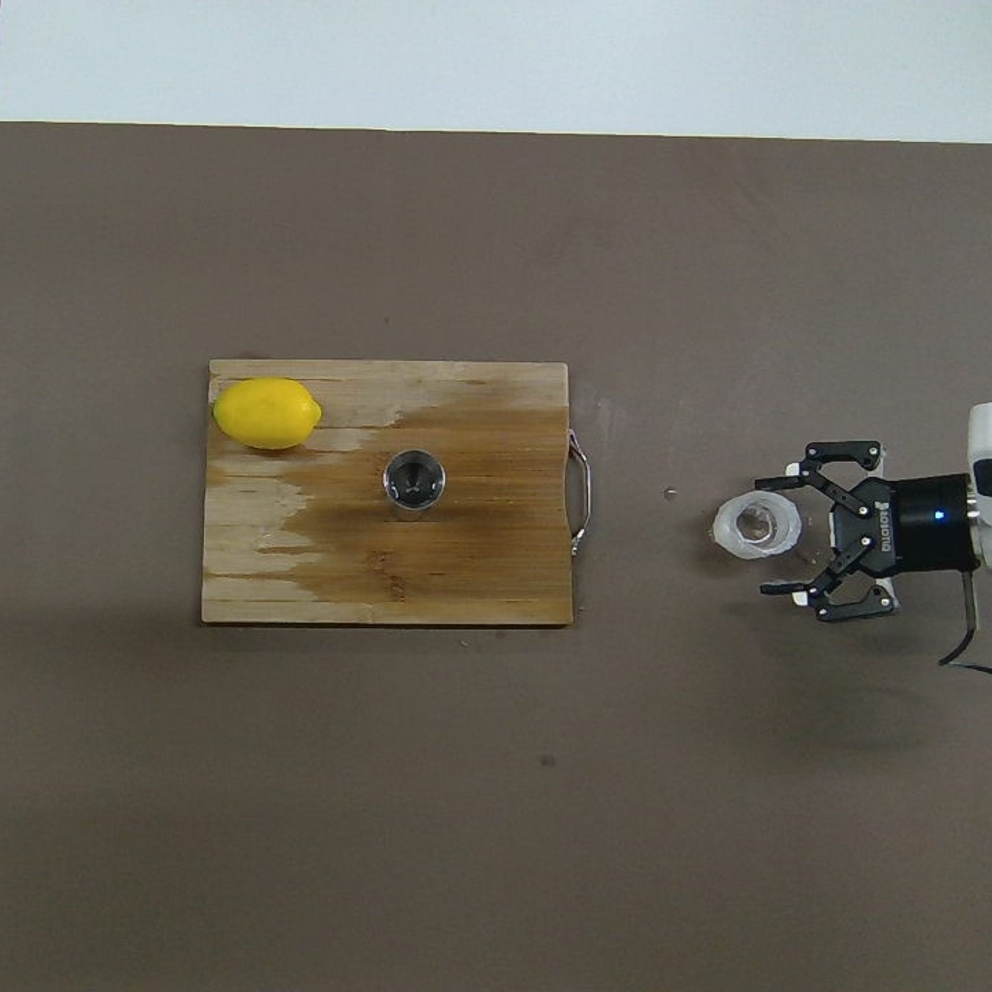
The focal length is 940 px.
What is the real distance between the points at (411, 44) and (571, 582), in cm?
56.0
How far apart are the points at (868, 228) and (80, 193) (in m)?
0.772
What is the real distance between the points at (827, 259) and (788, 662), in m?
0.391
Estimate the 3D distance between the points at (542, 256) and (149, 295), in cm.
38.1
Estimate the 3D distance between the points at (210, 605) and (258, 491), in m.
0.112
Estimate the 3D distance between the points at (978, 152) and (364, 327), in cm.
63.2
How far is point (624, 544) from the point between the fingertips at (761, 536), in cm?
11.9
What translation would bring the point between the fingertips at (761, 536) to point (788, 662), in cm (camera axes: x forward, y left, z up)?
2.3, -3.4, -11.5
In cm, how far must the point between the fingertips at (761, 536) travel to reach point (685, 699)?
16.2
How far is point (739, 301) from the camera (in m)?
0.907
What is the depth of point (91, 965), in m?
0.821
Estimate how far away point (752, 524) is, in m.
0.859
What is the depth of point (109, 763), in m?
0.847
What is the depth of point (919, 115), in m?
0.938
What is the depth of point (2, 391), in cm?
88.8
